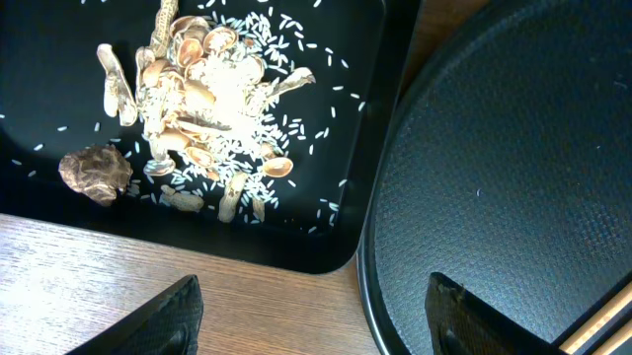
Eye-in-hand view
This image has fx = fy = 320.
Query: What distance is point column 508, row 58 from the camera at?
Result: 20.9 centimetres.
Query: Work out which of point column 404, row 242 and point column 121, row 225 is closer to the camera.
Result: Point column 121, row 225.
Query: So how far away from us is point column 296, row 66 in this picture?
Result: 20.6 centimetres.
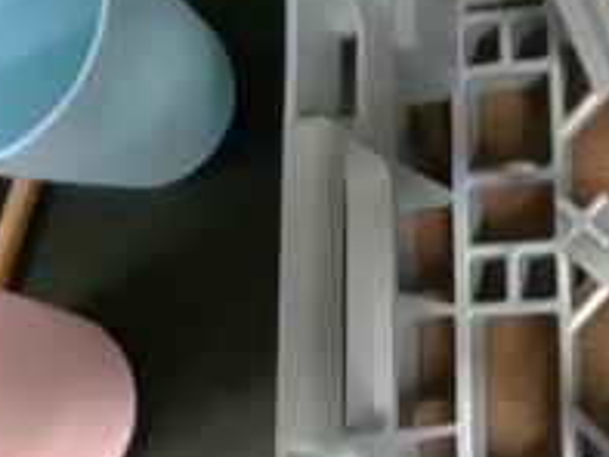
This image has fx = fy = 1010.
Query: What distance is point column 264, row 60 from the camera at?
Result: 32.5 centimetres.
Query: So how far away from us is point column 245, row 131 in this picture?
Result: 32.5 centimetres.
